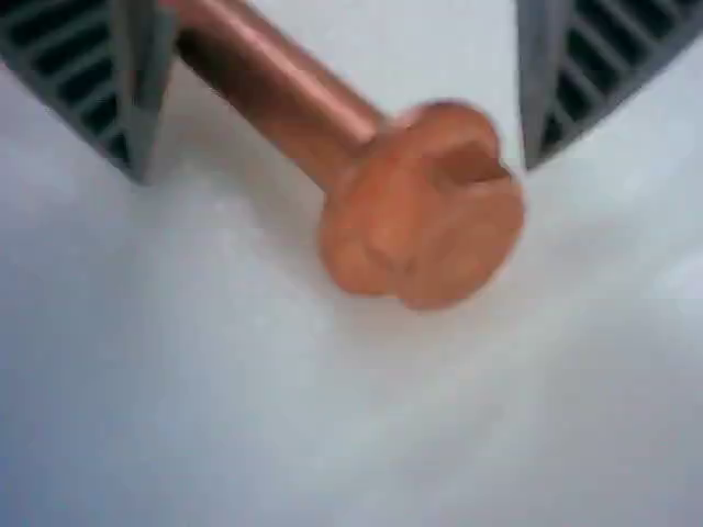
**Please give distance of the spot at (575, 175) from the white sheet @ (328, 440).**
approx 0.12 meters

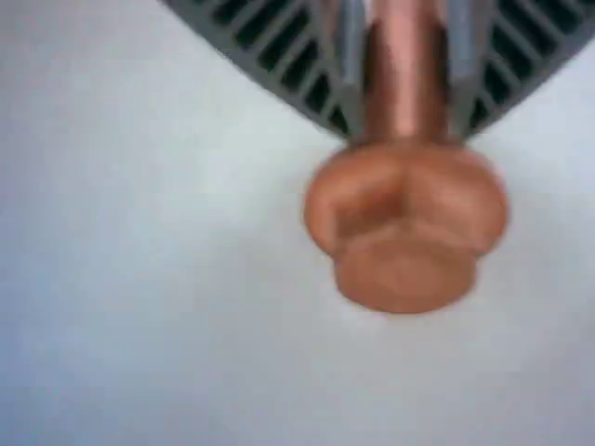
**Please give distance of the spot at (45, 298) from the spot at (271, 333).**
approx 0.09 meters

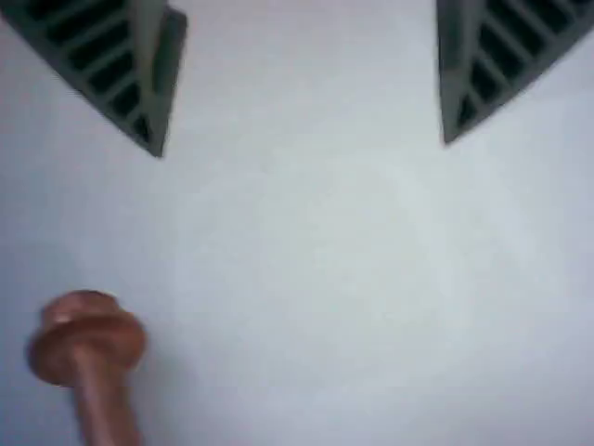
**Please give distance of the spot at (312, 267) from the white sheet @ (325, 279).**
approx 0.01 meters

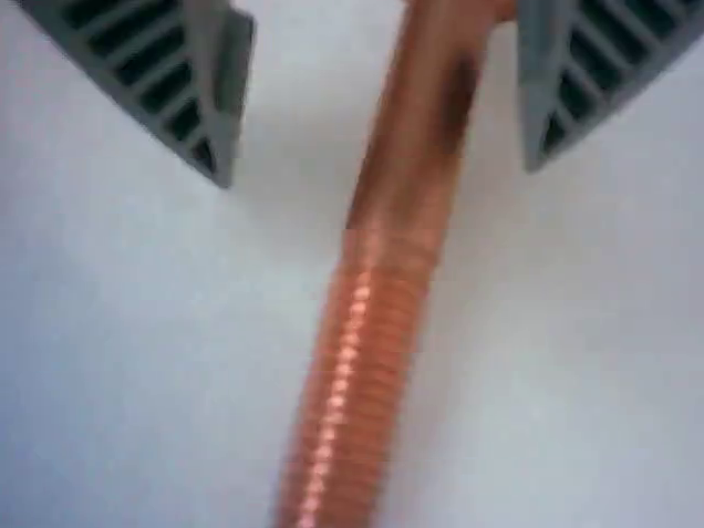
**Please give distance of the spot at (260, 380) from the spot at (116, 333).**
approx 0.04 meters

